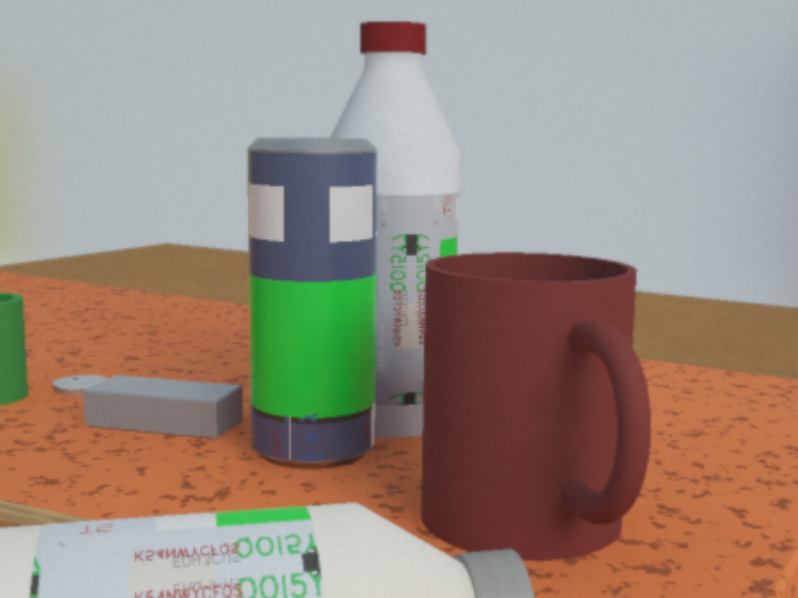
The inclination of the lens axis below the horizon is 10 deg.
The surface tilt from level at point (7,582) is 30 deg.
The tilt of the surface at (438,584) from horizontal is 48 deg.
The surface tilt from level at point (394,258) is 90 deg.
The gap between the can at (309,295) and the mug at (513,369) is 46 millimeters.
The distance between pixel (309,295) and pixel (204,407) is 88 millimeters.
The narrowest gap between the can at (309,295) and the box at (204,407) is 20 millimeters.
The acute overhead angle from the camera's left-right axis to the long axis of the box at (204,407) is 15 deg.
